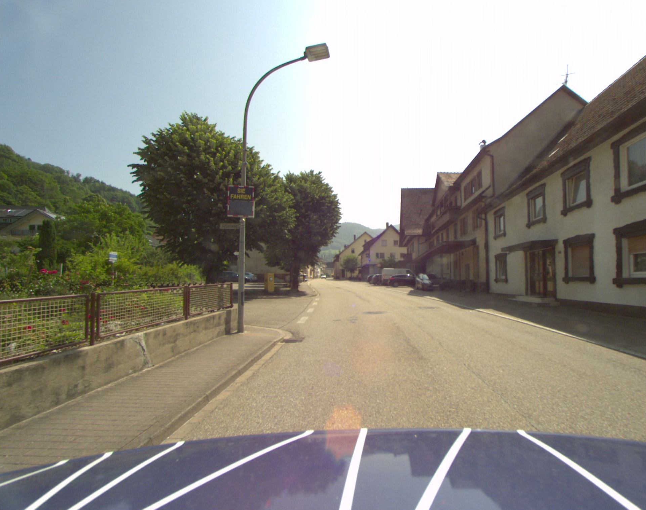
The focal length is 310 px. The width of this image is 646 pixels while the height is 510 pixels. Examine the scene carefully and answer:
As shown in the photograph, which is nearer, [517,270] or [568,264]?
[568,264]

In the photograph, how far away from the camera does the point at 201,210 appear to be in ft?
54.5

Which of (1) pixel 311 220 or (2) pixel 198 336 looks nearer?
(2) pixel 198 336

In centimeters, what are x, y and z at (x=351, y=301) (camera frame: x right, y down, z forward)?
(172, 274, 1752)

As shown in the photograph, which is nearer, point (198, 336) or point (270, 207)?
point (198, 336)

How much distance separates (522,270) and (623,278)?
6349 mm

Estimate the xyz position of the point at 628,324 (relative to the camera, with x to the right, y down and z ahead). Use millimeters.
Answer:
(8559, 1915, 7369)

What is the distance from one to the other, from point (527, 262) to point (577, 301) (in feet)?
12.8

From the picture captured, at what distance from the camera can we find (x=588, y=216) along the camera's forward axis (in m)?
9.52

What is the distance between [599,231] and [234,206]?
11.3 meters

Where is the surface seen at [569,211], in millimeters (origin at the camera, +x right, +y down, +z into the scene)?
(9112, -1637, 10256)

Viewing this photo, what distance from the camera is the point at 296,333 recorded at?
879cm

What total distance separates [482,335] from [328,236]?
56.5 feet

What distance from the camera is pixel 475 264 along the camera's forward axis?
21.4 meters

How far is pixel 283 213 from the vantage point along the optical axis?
1874 centimetres

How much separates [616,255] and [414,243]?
3413 cm

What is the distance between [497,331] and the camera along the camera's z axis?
7.85 m

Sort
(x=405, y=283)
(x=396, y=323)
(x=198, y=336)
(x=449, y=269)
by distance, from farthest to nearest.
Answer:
1. (x=405, y=283)
2. (x=449, y=269)
3. (x=396, y=323)
4. (x=198, y=336)

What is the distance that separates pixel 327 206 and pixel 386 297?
8565mm

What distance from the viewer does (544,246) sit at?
11246 mm

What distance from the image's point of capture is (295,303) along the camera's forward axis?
672 inches

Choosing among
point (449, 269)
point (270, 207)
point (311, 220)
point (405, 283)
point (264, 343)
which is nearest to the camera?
point (264, 343)

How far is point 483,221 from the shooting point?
783 inches
